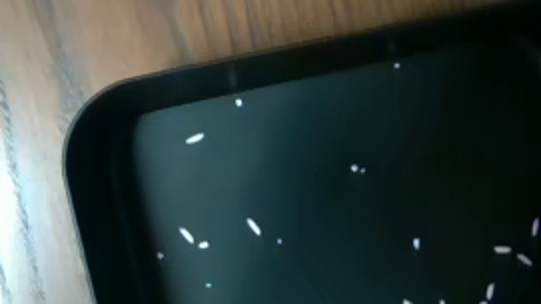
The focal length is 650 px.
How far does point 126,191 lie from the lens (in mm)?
230

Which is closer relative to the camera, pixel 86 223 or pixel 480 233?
pixel 86 223

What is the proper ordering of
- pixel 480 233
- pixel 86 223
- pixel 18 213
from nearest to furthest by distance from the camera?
1. pixel 86 223
2. pixel 18 213
3. pixel 480 233

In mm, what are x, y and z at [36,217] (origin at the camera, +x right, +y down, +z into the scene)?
(-84, 23, 229)

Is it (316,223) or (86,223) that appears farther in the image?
(316,223)

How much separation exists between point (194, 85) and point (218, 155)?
0.100ft

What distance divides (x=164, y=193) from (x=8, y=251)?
0.195 feet

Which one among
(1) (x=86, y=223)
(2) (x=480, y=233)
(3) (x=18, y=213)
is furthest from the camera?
(2) (x=480, y=233)

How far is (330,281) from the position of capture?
0.791ft

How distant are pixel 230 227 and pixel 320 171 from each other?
0.04 meters

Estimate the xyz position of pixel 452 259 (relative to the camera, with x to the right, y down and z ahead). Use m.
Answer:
(0.068, 0.040, 0.247)

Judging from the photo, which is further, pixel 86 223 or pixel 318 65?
pixel 318 65

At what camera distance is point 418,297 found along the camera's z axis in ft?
0.81

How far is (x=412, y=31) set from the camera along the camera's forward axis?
21.5cm

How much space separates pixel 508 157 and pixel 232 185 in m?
0.10

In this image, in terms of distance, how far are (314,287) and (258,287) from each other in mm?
21

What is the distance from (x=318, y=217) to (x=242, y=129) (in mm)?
43

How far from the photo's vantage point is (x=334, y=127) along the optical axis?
23.9 centimetres

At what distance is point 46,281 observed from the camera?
0.755 ft

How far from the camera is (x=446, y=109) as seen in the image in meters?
0.24

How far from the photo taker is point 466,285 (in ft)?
0.82

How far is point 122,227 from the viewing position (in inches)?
8.98

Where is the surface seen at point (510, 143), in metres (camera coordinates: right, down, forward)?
(0.090, -0.003, 0.248)
